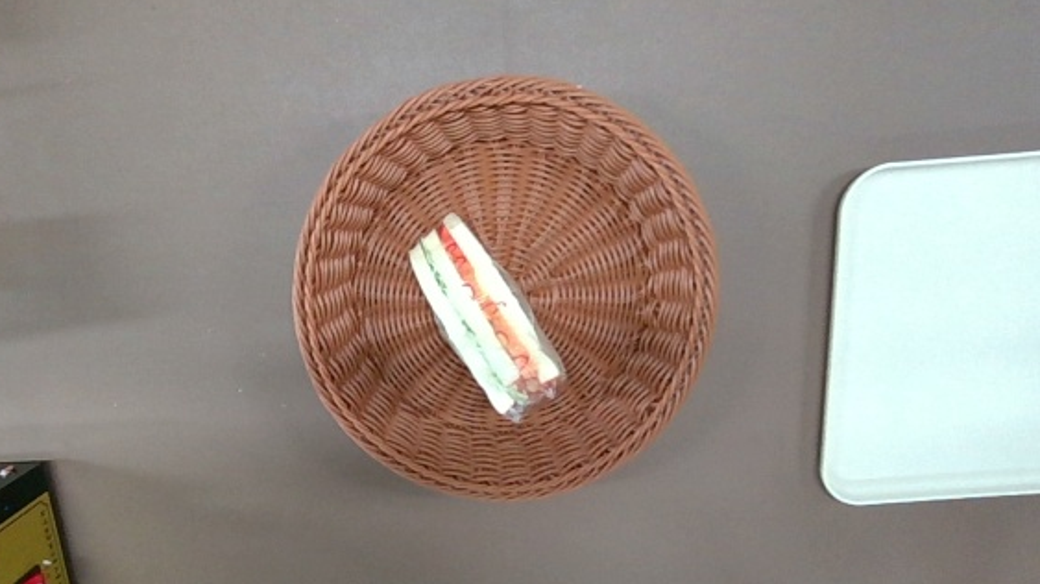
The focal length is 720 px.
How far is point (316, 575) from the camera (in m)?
0.62
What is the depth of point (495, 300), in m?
0.47
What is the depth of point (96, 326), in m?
0.56
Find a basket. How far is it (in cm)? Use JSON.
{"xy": [573, 196], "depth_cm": 51.6}
